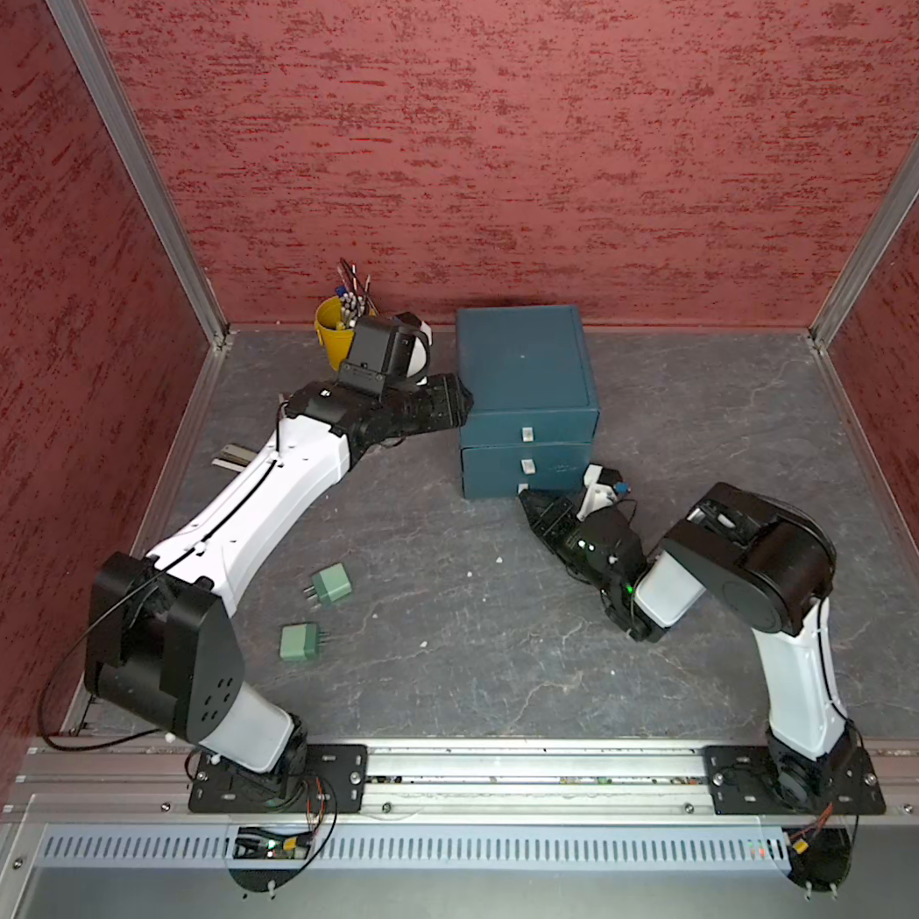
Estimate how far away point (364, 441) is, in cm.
59.7
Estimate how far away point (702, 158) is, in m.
0.984
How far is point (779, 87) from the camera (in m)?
0.903
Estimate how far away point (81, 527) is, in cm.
87.6
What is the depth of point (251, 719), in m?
0.581
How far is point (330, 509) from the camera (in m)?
0.989
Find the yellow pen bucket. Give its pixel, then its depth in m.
(327, 314), 1.130 m
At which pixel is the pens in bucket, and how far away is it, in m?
(356, 301), 1.030 m
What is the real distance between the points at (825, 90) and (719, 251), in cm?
29.8
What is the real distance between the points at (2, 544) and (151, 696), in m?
0.425
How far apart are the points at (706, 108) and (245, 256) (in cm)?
80.2
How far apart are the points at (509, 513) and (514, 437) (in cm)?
18.2
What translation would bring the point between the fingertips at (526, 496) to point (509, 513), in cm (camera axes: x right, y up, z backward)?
-2.6, -3.0, -1.8
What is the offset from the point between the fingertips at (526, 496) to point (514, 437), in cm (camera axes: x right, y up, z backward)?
-2.3, 9.8, 11.1
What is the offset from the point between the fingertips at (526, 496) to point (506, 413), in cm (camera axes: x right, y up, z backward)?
-3.4, 13.2, 13.3
